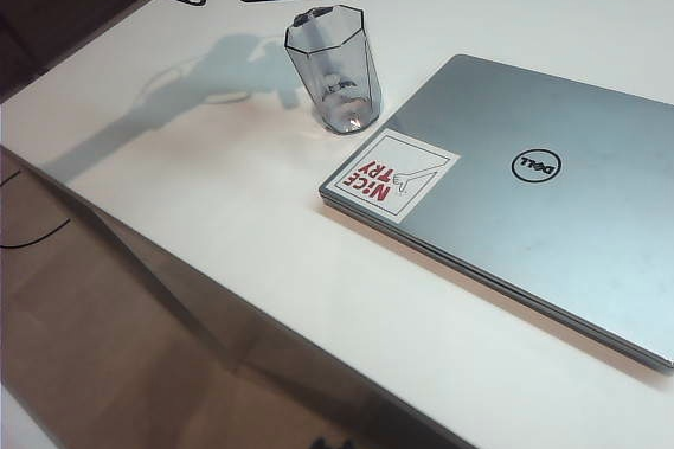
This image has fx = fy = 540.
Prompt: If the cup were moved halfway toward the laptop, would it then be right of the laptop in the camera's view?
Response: no

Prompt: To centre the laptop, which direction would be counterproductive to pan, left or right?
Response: left

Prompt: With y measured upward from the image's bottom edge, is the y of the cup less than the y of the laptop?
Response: no

